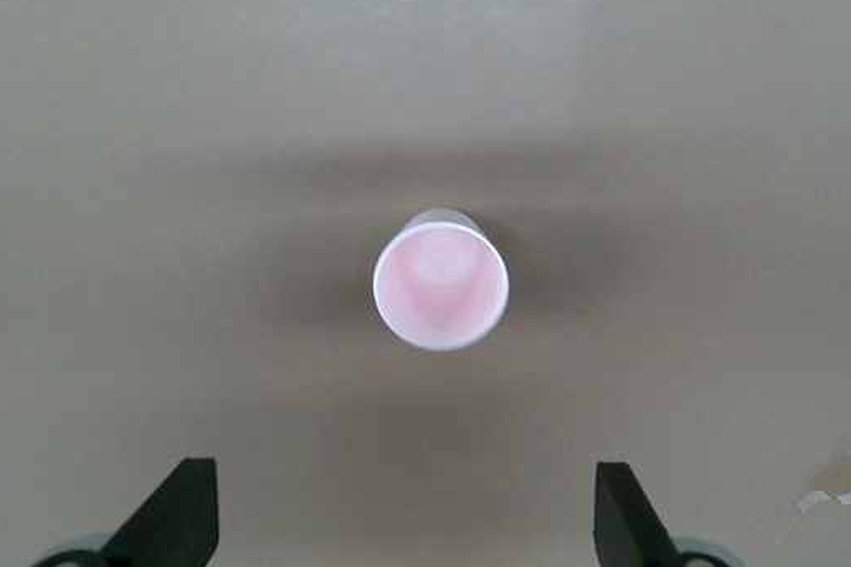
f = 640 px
Query: What movement along the gripper's own three axes takes its tips to the pink cup in cm? Number only. Count right and up and forward as positive.
Result: +0.5, +0.2, +28.1
